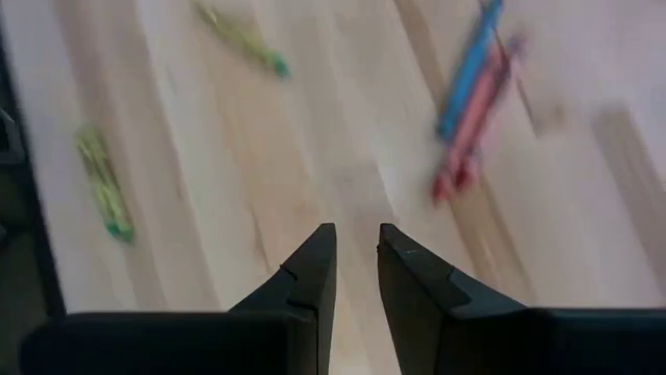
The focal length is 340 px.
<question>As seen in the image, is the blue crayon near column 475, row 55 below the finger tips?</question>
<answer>No</answer>
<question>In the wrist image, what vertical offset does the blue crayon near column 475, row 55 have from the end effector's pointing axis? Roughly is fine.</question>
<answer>6 cm up</answer>
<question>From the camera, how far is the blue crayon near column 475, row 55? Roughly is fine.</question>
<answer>19 cm</answer>
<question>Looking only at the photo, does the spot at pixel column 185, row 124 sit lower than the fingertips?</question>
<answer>No</answer>
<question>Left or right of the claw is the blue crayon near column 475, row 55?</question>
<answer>Right</answer>
